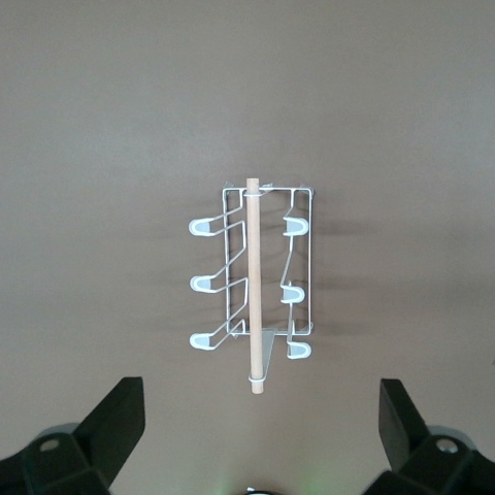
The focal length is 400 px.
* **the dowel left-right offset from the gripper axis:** left: 0.026 meters
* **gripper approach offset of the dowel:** 0.276 meters
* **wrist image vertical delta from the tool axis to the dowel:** up: 0.112 meters
